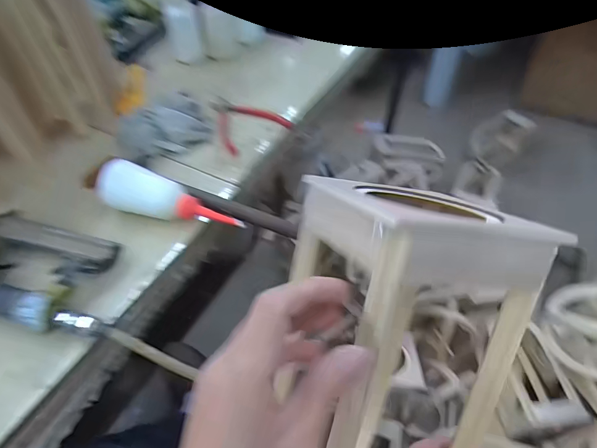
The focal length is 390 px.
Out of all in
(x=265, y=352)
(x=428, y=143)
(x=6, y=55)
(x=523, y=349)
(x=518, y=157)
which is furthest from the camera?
(x=518, y=157)

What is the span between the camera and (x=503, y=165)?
176.1cm

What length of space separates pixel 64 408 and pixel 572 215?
75.07 inches

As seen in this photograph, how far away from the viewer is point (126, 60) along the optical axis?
30.67 inches

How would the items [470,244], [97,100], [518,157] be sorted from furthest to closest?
[518,157], [97,100], [470,244]

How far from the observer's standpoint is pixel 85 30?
54.9cm

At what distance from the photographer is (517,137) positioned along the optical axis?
1.706 m

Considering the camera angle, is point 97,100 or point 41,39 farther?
point 97,100

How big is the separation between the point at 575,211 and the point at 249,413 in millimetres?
1922

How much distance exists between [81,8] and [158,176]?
0.896 ft

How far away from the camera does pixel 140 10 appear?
2.747ft

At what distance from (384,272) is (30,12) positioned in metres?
0.549

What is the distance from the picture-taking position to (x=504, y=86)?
6.930 feet

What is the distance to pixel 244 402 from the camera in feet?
0.526

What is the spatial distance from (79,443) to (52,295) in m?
0.179

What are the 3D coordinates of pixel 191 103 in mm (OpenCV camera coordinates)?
(-178, -196, 649)

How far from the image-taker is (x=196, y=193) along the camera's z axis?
1.631 ft

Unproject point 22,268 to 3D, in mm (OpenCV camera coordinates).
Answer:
(-342, 56, 465)

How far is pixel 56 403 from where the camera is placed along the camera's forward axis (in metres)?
0.389

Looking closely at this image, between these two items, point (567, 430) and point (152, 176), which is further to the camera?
point (567, 430)

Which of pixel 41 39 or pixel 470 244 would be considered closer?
pixel 470 244

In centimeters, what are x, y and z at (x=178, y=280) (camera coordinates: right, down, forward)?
(-15.8, 7.5, 50.5)

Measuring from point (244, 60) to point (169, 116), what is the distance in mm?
274
